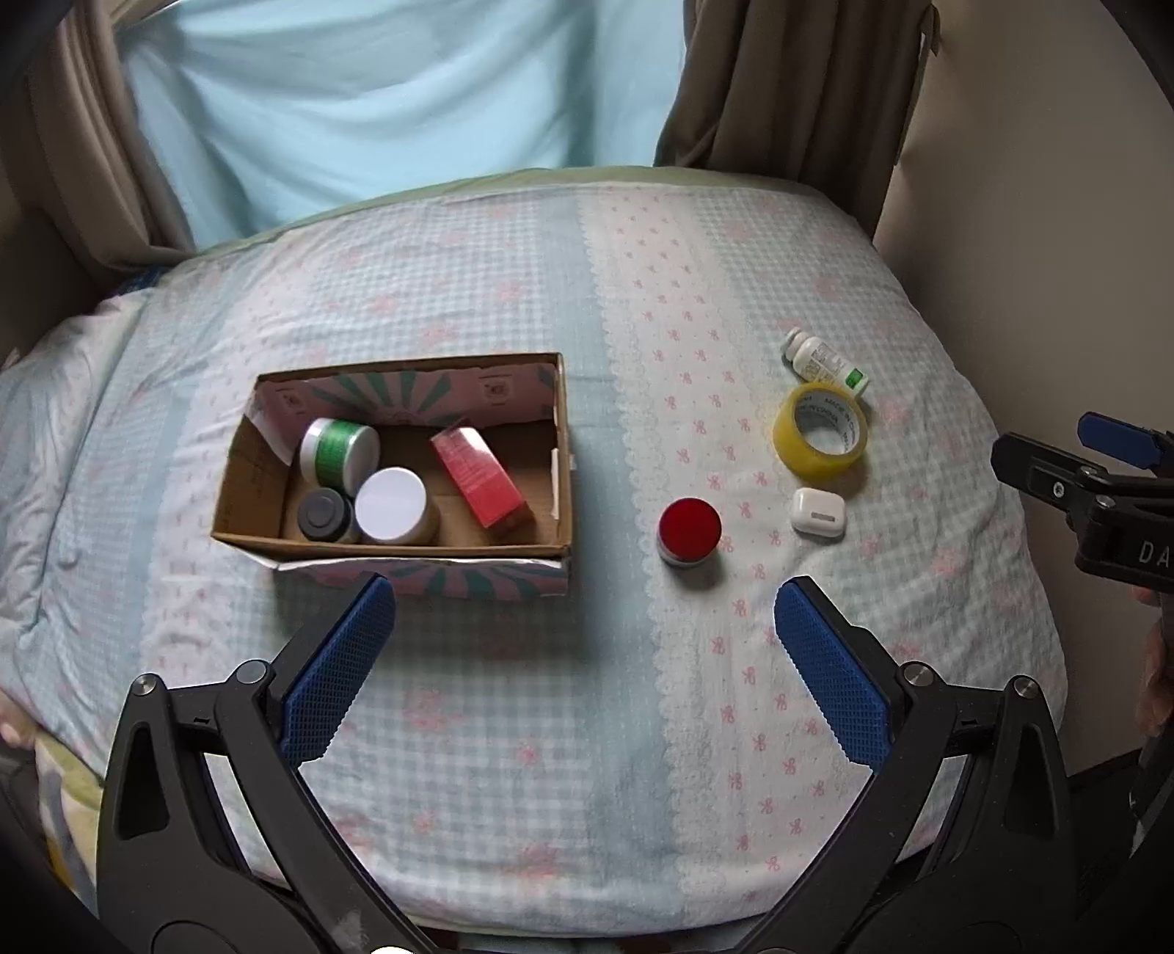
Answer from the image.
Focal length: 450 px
(1) How far into the scene is the cardboard box, counting from the camera?
1: 41 cm 2: 59 cm
Solution: 1: 41 cm
(2) I'd like to know the width of the red carton.
1: 9 cm 2: 4 cm
Solution: 2: 4 cm
(3) What's the z-distance of the red carton from the camera?
1: 4 cm 2: 8 cm 3: 38 cm 4: 17 cm
Solution: 3: 38 cm
(4) Does the dark red lid fit in 9 cm of space side to side?
1: Yes 2: No
Solution: 1: Yes
